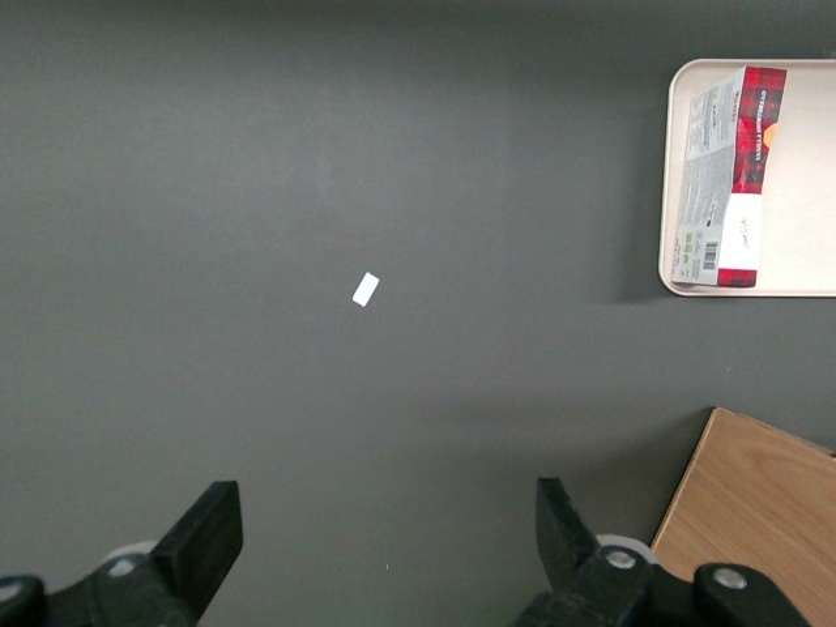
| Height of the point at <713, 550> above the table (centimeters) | 9 |
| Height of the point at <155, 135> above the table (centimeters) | 0 |
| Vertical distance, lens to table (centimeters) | 60 |
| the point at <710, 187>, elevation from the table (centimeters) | 6 |
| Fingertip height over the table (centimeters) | 44 |
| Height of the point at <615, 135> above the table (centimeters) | 0 |
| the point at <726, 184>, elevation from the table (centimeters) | 10 |
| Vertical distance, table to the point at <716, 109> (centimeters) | 6 |
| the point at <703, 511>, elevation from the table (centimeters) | 6 |
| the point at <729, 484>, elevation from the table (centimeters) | 7 |
